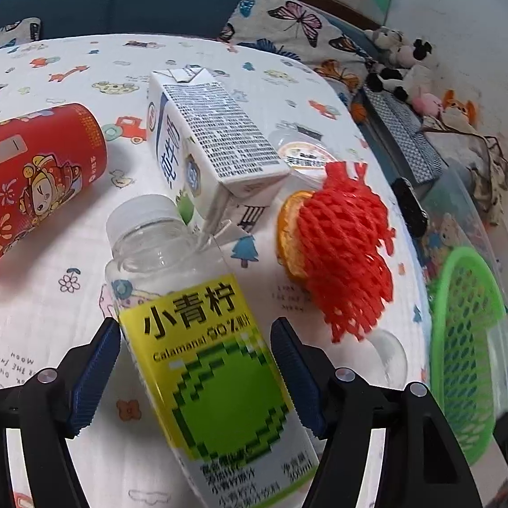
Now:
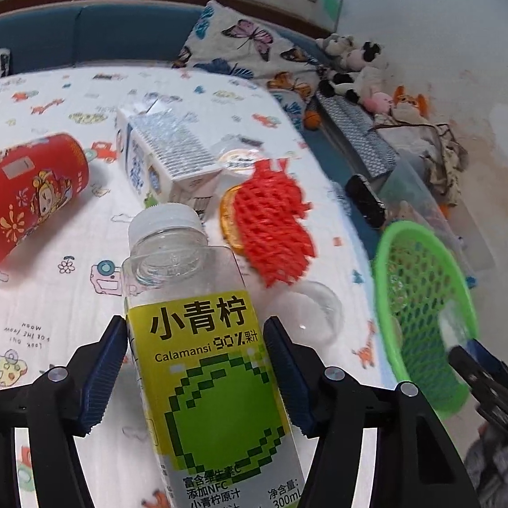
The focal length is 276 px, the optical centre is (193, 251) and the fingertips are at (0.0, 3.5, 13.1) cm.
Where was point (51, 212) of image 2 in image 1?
[51, 209]
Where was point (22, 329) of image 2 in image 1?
[11, 360]
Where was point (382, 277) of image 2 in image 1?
[441, 312]
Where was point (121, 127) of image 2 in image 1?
[154, 99]
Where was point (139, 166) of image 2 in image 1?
[173, 153]
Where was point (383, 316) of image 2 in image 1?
[434, 358]
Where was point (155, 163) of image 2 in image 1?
[196, 151]
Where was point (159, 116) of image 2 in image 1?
[204, 88]
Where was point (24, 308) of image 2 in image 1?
[15, 329]
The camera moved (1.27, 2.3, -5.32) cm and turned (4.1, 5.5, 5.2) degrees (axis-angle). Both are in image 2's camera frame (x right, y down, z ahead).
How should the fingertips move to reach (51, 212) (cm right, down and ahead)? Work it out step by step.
Same point in image 1: (51, 209)
Lens distortion: too large to triangulate
Depth by eye ≈ 18.6 cm
Right of the camera ≈ -10.7 cm
Down from the camera ≈ -3.0 cm
From the fingertips = (right, down, depth) - fingertips = (-10.7, -3.0, 18.6) - (0.0, 3.5, 13.1) = (-10.7, -6.5, 5.5) cm
Between the fingers? no
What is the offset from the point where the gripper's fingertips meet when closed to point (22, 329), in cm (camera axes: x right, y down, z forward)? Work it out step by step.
Same point in image 1: (11, 360)
Lens distortion: too large to triangulate
Depth by eye ≈ 15.7 cm
Right of the camera ≈ -11.7 cm
Down from the camera ≈ 5.3 cm
From the fingertips = (right, down, depth) - fingertips = (-11.7, 5.3, 15.7) - (0.0, 3.5, 13.1) = (-11.7, 1.8, 2.6) cm
Between the fingers? no
